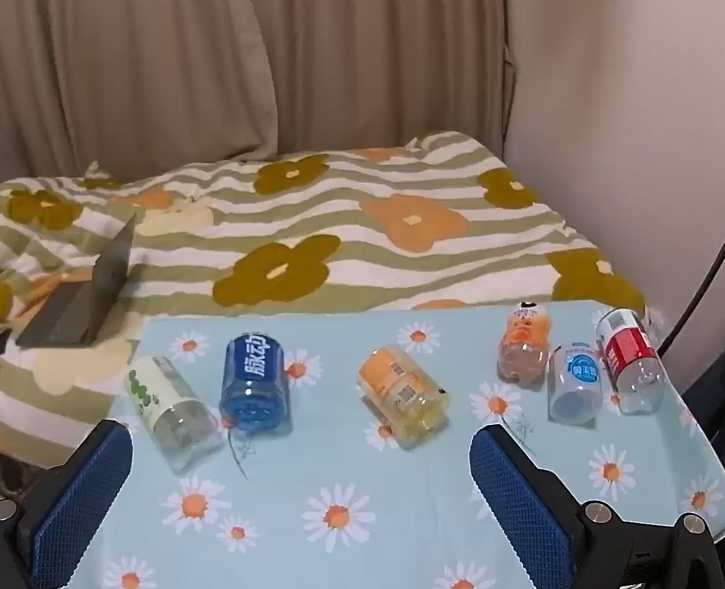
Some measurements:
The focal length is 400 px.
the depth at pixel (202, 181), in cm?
Around 131.5 centimetres

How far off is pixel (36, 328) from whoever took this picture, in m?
Around 0.720 metres

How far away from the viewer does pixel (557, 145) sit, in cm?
Around 123.4 centimetres

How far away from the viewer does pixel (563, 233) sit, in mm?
Around 986 millimetres

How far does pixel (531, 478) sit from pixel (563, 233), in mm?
Around 1054 millimetres

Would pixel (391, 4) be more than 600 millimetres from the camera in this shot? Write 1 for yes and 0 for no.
1

